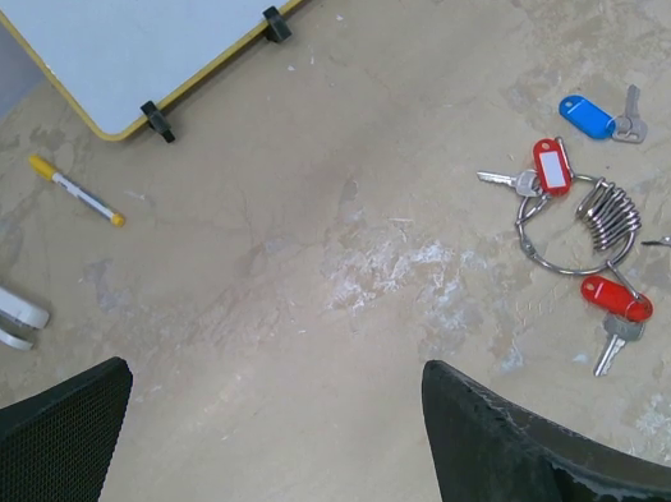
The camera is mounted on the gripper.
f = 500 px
[request] Sideways bump of the silver key at pixel x=624, y=331 with the gripper: leading edge is left or right, camera view?
[reply] right
[request] Compared with panning left, does panning the camera right carry less or more chance of the blue-tagged key at pixel x=582, y=111 blocking the middle of the view?
[reply] more
[request] Suppose the photo fades out column by column, beginning on the right. Is the silver key at pixel x=624, y=331 gone before the middle of the picture?
[reply] yes
